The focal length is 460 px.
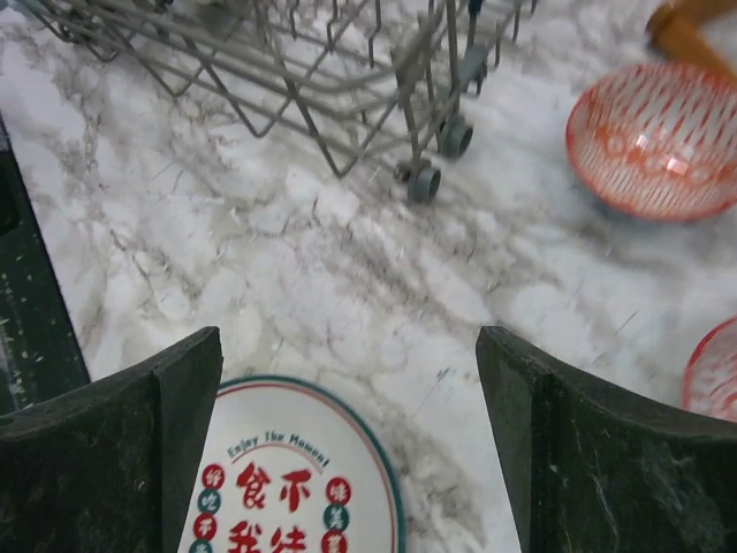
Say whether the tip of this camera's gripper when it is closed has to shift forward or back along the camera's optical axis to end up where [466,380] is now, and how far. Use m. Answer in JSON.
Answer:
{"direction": "forward", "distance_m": 0.170}

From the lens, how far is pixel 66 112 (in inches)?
19.67

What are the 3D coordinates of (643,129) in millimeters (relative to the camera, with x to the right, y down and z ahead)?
(203, -111, 335)

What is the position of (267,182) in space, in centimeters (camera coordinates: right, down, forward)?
(-9.3, -8.7, 41.1)

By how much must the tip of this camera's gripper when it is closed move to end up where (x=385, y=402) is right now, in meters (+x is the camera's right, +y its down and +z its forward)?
(0.017, 0.071, 0.177)

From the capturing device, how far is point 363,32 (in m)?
0.448

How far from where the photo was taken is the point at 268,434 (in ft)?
1.090

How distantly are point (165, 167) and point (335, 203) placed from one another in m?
0.185

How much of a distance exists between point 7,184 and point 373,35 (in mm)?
416

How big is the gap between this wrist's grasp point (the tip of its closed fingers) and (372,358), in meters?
0.194

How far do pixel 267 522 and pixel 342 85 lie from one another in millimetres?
286

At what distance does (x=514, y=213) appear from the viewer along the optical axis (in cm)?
35.3

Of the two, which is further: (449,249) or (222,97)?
(222,97)

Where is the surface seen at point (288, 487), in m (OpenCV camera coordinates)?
(-0.058, 0.147, 0.317)

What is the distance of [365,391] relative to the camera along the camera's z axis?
0.332 meters

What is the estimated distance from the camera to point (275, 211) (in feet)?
1.309

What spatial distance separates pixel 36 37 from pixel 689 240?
737 mm

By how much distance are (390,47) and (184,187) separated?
0.238 metres

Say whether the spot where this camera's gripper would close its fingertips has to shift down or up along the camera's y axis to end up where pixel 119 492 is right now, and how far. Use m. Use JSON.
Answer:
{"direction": "down", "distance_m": 0.022}

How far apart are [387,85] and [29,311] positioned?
1.294ft

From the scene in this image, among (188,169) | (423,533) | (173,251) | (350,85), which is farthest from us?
(188,169)

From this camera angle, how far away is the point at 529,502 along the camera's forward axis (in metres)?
0.104

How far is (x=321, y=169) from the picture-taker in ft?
1.326

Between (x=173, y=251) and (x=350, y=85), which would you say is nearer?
(x=350, y=85)

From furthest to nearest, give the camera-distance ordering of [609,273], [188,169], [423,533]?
[188,169]
[609,273]
[423,533]

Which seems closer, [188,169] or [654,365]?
[654,365]

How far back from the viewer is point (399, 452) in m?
0.313
